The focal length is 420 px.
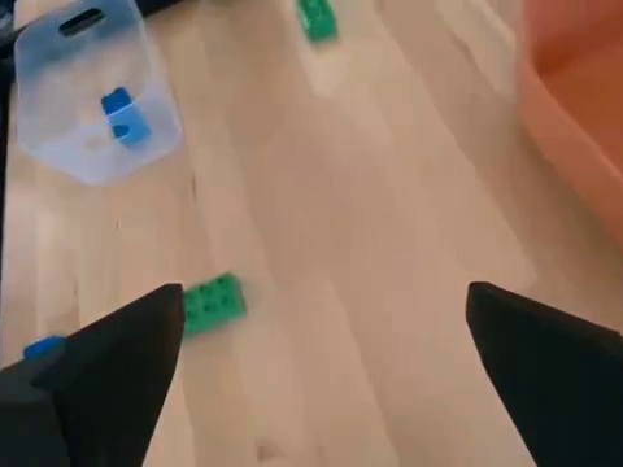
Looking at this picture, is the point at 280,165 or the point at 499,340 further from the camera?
the point at 280,165

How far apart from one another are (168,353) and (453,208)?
28.8 cm

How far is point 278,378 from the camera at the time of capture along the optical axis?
0.317 m

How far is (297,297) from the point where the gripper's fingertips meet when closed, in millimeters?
232

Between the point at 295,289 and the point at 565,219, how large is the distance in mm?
209

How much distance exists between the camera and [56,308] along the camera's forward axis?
38.5cm

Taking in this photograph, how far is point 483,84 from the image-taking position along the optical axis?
14.95 inches

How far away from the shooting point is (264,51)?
0.457 m

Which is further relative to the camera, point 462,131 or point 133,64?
point 133,64

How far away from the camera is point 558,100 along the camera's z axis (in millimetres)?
357

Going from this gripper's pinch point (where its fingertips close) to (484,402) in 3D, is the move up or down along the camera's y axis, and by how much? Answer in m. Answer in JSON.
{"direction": "down", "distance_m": 0.094}

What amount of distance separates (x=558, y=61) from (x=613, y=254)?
16.2 cm

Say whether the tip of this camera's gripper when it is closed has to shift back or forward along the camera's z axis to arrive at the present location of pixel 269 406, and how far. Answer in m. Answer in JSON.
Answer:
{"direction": "forward", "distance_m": 0.200}

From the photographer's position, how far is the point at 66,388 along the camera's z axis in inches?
2.34

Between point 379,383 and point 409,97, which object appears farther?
point 409,97

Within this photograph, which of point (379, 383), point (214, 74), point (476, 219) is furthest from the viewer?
point (214, 74)

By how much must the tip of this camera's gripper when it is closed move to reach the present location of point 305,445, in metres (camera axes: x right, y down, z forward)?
(-0.008, 0.131, 0.185)

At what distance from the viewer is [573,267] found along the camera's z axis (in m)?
0.305

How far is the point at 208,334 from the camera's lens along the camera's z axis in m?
0.343

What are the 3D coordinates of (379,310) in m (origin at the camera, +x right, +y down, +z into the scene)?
(0.051, 0.058, 0.321)

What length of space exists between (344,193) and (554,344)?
0.962ft

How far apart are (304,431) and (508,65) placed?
1.155 feet

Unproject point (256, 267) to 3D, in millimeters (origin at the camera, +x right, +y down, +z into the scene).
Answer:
(-47, 29, 357)

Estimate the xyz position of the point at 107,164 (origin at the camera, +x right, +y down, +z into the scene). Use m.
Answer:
(-0.206, -0.070, 0.409)

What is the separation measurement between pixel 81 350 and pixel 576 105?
400 mm

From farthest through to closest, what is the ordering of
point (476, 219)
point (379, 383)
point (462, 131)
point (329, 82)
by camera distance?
1. point (329, 82)
2. point (462, 131)
3. point (476, 219)
4. point (379, 383)

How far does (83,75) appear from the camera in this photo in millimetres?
492
